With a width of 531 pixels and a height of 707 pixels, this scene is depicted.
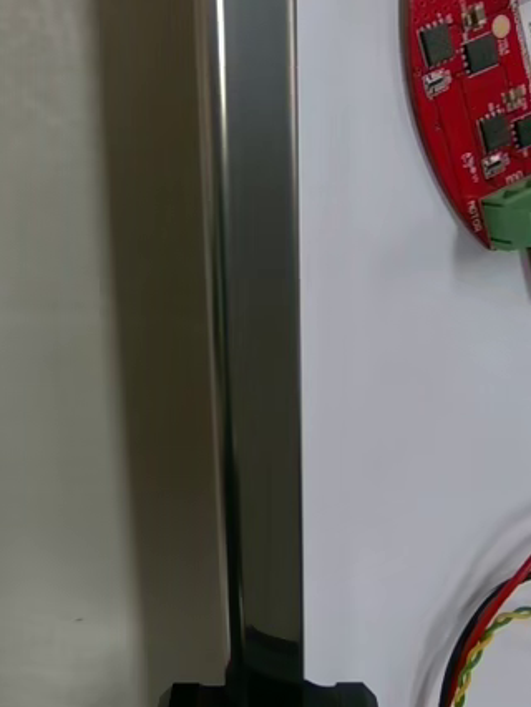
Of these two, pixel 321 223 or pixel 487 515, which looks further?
pixel 487 515

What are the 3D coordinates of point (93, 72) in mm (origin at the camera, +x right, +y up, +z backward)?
(-25, 41, -98)

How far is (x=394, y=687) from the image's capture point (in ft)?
0.489

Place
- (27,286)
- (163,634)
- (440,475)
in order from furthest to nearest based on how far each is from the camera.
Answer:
(440,475), (163,634), (27,286)

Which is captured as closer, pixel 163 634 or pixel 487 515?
pixel 163 634

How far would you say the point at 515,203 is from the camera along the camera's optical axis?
127 mm

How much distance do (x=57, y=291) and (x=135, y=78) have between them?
34mm

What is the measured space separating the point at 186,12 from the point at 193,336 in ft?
0.164

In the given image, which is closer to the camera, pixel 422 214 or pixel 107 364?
pixel 107 364

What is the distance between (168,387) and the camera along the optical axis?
111mm

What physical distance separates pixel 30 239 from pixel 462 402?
92 mm

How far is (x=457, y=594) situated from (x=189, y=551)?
7.1 centimetres

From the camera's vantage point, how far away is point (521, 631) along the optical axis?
16.4 cm

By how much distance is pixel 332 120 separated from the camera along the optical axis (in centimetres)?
11.6

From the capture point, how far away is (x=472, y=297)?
0.136 meters

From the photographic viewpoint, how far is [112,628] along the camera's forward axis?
11.5 cm

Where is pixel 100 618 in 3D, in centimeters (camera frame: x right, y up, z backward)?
(-2.9, -4.7, -11.3)

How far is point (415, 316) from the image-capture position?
0.132 meters

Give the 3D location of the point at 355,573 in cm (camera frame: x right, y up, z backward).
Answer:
(1.9, -4.7, -13.9)

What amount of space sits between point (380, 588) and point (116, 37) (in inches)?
4.63

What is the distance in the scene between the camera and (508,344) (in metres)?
0.143

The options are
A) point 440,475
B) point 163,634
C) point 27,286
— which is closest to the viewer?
point 27,286
